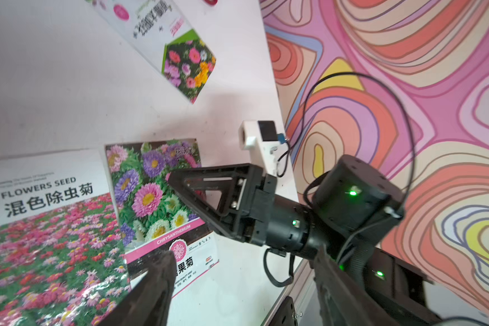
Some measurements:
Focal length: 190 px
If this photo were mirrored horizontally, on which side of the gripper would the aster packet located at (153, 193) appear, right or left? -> Right.
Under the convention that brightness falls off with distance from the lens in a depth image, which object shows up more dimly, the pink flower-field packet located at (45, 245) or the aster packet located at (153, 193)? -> The aster packet.
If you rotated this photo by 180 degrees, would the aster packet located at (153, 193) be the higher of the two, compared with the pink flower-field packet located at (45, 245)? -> No.
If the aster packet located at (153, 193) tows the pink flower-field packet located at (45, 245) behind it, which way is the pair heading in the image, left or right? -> Right.
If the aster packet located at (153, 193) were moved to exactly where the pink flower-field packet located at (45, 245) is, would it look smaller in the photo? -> No.
